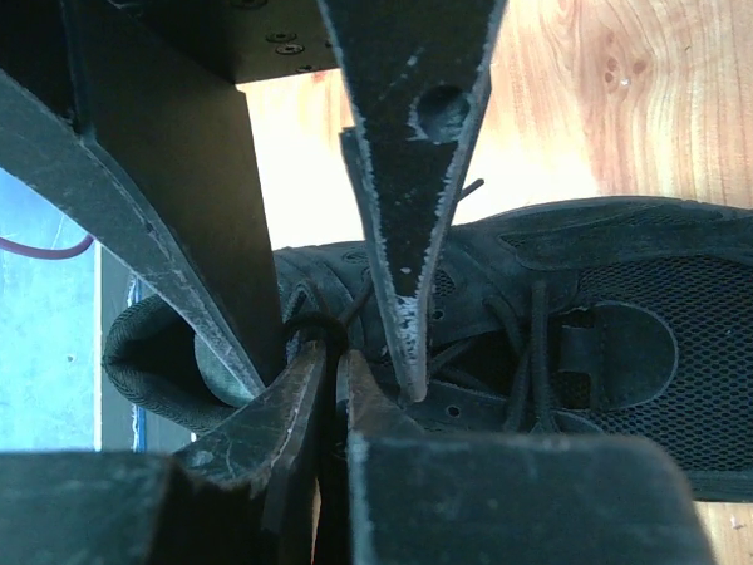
Find the distance between the shoe at pixel (672, 320) and the camera. Report lengths in cm.
13.7 centimeters
Does the end effector need a leftward or rightward shift to align with the shoe at pixel (672, 320)?
right
